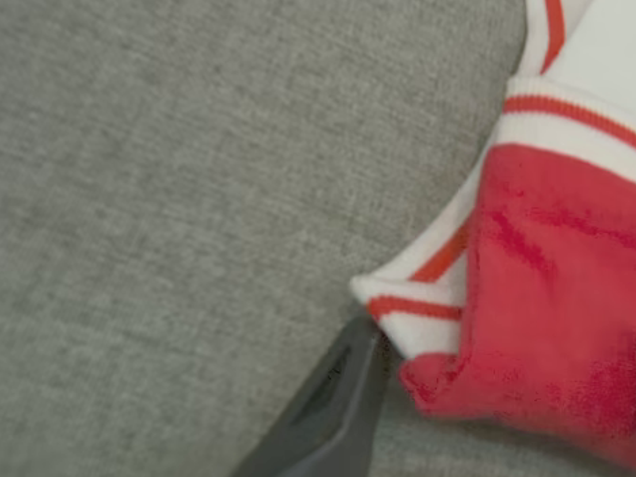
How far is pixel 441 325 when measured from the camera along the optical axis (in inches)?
3.97

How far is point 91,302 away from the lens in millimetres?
101

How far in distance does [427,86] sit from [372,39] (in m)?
0.013

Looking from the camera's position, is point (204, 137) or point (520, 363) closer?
point (520, 363)

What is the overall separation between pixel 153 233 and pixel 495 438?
0.061m

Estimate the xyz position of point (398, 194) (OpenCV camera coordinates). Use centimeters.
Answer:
(1.4, -0.8, 11.8)

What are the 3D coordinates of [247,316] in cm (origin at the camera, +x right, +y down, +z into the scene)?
(-1.0, 1.2, 10.4)

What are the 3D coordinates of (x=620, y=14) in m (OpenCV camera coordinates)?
(0.065, -0.050, 0.136)

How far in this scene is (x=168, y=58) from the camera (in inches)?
4.73

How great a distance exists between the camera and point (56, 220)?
4.13 inches

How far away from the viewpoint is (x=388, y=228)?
0.115 m

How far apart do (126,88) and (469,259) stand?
0.196ft

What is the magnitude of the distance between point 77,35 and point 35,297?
0.044m

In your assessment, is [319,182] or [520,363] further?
[319,182]

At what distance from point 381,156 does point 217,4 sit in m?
0.038

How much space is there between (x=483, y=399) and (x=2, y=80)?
0.278 feet

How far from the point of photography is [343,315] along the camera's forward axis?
10.7 centimetres

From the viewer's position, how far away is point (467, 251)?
0.356 ft

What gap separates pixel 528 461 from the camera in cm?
10.2

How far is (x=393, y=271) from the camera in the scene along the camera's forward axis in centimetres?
10.9
